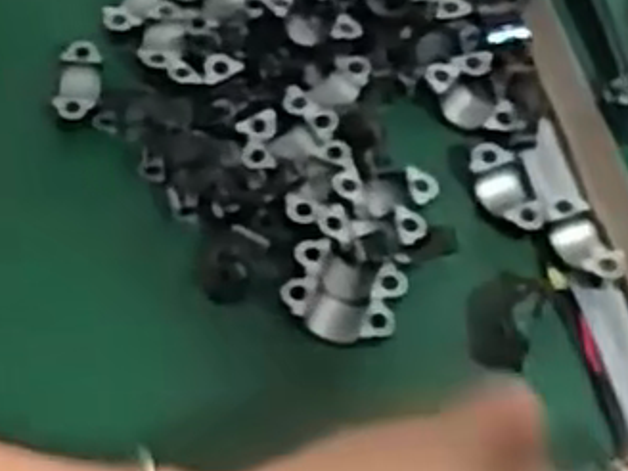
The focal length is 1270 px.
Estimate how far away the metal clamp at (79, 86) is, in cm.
57.2
